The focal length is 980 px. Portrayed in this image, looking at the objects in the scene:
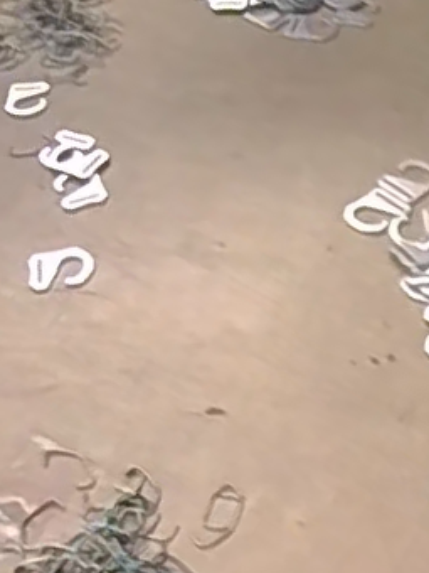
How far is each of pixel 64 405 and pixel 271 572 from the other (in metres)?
0.167

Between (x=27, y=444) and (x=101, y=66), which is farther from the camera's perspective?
(x=101, y=66)

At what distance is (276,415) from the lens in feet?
1.907

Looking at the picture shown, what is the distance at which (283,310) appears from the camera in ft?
2.120

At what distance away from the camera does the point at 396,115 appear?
2.568 feet

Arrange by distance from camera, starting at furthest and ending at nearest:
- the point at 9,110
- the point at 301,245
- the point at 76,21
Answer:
the point at 76,21 > the point at 9,110 > the point at 301,245

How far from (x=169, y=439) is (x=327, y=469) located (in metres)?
0.095

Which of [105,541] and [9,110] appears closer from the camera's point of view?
[105,541]

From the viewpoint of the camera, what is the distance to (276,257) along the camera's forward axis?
0.688 metres

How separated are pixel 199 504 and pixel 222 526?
0.062 feet

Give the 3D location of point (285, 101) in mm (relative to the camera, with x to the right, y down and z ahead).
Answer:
(58, -152, 814)

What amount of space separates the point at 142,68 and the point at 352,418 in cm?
42.2

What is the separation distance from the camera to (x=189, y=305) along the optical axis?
65.3 cm

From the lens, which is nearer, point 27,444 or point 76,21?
point 27,444

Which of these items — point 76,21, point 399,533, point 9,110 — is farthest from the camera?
point 76,21

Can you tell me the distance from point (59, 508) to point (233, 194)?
289mm

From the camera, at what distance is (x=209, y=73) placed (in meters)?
0.847

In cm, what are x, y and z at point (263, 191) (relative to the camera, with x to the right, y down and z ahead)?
(3.6, -7.1, 73.7)

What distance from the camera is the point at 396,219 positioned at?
0.701 metres

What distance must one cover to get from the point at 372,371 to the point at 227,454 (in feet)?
0.347

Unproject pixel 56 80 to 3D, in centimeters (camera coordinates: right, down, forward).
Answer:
(-14.1, -18.3, 87.0)

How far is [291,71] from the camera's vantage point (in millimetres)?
841

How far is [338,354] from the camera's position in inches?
24.11
